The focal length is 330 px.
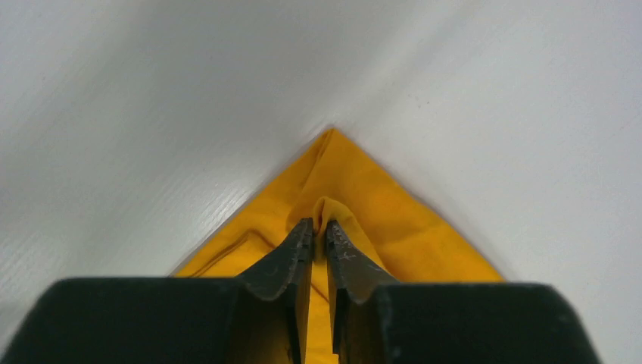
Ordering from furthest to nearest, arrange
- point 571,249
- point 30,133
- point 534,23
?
point 571,249 → point 534,23 → point 30,133

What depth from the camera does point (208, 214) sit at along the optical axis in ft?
0.593

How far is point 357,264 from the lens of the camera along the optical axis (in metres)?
0.092

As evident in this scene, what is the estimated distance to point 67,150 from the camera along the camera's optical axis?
0.520 ft

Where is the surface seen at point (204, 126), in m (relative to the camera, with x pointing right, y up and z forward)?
(-0.060, 0.030, 0.165)

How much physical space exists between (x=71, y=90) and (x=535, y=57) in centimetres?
24.0

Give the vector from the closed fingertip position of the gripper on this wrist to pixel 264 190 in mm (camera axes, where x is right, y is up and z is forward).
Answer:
(-30, 16, 30)

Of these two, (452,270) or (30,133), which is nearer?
(30,133)

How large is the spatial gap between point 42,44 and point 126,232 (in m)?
0.096

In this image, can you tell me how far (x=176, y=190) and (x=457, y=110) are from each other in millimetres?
162

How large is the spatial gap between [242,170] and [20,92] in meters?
0.105

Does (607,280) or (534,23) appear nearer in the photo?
(534,23)

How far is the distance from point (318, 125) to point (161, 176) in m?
0.087

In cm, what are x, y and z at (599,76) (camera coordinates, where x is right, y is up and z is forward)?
(16.4, 6.5, 19.1)

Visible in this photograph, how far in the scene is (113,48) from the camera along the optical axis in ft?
0.484

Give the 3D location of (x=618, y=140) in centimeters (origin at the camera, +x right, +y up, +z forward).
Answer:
(19.1, 2.9, 20.8)

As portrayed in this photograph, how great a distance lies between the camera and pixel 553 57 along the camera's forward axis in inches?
7.17

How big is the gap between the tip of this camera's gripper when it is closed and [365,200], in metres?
0.044

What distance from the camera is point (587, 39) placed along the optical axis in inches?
7.15

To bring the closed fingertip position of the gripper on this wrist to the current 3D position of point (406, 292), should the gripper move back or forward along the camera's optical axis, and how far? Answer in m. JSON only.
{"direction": "back", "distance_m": 0.115}

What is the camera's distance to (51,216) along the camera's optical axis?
16.8cm

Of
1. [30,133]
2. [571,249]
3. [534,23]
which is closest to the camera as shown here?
[30,133]

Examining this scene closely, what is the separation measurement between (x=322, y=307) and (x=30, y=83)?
0.636 ft

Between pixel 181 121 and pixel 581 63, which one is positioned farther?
pixel 581 63

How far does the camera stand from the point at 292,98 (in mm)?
167

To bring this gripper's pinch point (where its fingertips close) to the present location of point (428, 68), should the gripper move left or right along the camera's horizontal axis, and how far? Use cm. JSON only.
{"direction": "right", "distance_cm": 5.9}

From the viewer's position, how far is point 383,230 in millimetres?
190
